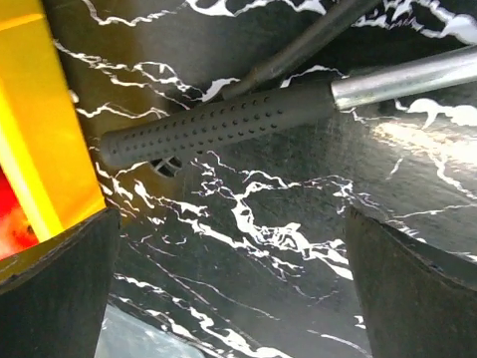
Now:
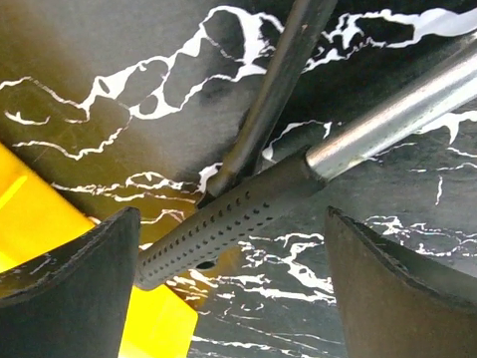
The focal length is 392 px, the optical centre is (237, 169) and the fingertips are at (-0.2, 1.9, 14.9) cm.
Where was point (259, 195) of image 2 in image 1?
[277, 102]
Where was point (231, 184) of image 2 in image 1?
[249, 92]
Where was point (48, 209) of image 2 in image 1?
[42, 59]
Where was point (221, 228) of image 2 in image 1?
[226, 121]
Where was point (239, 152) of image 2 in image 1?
[271, 65]
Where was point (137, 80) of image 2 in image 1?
out of view
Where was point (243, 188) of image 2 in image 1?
[263, 94]
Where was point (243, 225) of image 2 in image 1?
[248, 125]
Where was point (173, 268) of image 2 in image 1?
[155, 149]
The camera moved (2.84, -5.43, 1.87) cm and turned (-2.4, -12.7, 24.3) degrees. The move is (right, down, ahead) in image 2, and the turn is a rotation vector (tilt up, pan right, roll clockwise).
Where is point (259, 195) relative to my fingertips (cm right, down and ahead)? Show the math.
Same point in image 1: (277, 102)
Lens distortion: small
Without the rotation = (277, 102) rotated by (2.4, 12.7, -24.3) degrees = (329, 53)
Shift in y = 53 − 195 = -142 px
Pixels from centre = 53 − 169 = -116 px
Depth = (focal length × move down − pixels from centre × move ahead) / shift = (392 × (-5.43) − (-116) × 1.87) / (-142) = (-2128.56 − (-216.92)) / (-142) = -1911.64 / (-142) = 13.5 cm
Right of the camera = (x − centre x) × depth / focal length = (259 − 237) × 13.5 / 392 = 0.8 cm
Down from the camera = (y − centre y) × depth / focal length = (195 − 169) × 13.5 / 392 = 0.9 cm
Offset = (right, down, depth) − fingertips = (0.8, 0.9, 13.5) − (-0.2, 1.9, 14.9) = (1.0, -1.0, -1.4) cm
Between the fingers? maybe
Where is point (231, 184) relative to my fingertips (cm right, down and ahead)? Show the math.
Same point in image 1: (249, 92)
Lens distortion: small
Without the rotation = (249, 92) rotated by (2.4, 12.7, -24.3) degrees = (298, 57)
Shift in y = 57 − 184 = -127 px
Pixels from centre = 57 − 169 = -112 px
Depth = (focal length × move down − pixels from centre × move ahead) / shift = (392 × (-5.43) − (-112) × 1.87) / (-127) = (-2128.56 − (-209.44)) / (-127) = -1919.12 / (-127) = 15.1 cm
Right of the camera = (x − centre x) × depth / focal length = (231 − 237) × 15.1 / 392 = -0.2 cm
Down from the camera = (y − centre y) × depth / focal length = (184 − 169) × 15.1 / 392 = 0.6 cm
Offset = (right, down, depth) − fingertips = (-0.2, 0.6, 15.1) − (-0.2, 1.9, 14.9) = (0.0, -1.3, 0.2) cm
Between the fingers? maybe
